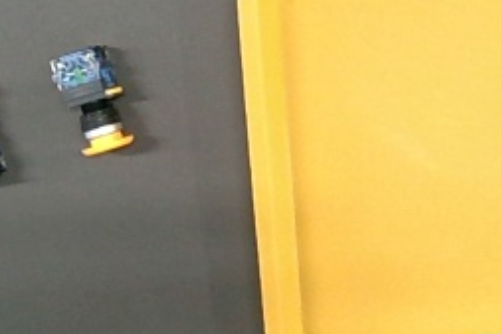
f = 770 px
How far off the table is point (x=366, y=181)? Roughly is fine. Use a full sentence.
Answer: Relative to the table, the height of point (x=366, y=181) is 0 centimetres.
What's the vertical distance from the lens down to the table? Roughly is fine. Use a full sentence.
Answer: The camera is 57 centimetres above the table.
